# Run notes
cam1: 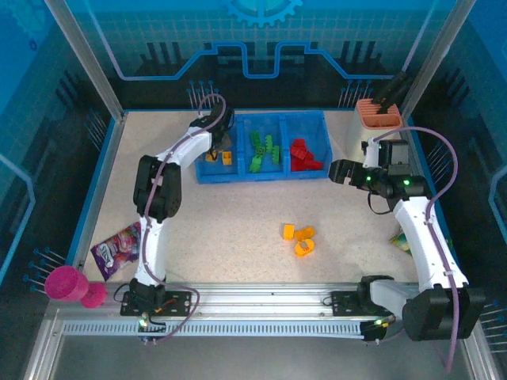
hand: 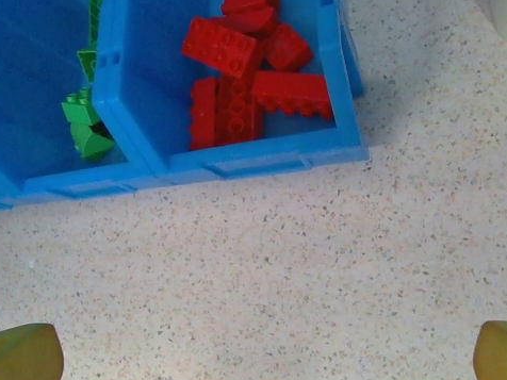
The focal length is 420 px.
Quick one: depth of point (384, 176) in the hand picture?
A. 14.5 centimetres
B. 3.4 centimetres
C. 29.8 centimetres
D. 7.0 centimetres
C. 29.8 centimetres
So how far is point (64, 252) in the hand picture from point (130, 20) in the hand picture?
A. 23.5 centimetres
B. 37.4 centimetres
A. 23.5 centimetres
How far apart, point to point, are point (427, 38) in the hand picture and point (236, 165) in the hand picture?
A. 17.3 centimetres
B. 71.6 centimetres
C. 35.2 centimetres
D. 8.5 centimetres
A. 17.3 centimetres
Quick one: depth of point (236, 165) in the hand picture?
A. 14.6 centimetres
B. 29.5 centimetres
B. 29.5 centimetres
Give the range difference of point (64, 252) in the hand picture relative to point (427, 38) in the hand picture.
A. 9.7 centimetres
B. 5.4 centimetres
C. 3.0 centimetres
A. 9.7 centimetres
